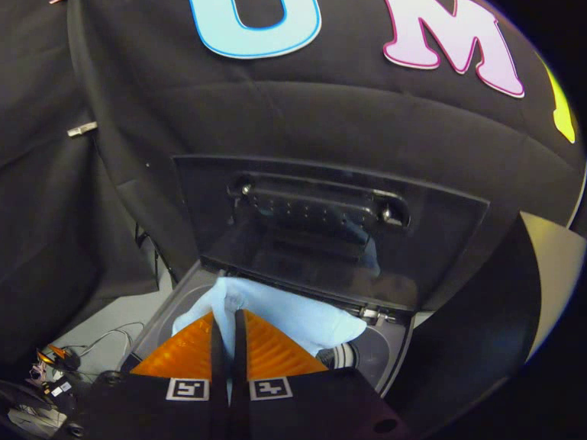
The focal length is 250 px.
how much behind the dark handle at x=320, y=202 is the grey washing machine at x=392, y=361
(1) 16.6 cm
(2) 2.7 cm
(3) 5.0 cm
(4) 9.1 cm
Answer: (3)
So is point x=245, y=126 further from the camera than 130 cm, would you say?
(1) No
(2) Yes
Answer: (1)
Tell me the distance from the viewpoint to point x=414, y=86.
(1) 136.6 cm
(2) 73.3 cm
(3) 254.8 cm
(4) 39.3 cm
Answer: (4)
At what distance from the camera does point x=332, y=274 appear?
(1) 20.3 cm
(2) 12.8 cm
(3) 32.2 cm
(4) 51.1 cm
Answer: (3)
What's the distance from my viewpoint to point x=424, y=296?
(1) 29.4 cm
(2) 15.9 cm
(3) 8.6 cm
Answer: (1)
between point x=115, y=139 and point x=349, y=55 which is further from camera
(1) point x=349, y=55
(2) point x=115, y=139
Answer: (2)
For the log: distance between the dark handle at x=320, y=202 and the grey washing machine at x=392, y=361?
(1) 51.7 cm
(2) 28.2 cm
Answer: (2)
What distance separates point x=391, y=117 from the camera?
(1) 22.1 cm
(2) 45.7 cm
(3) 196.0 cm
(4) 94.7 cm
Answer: (2)
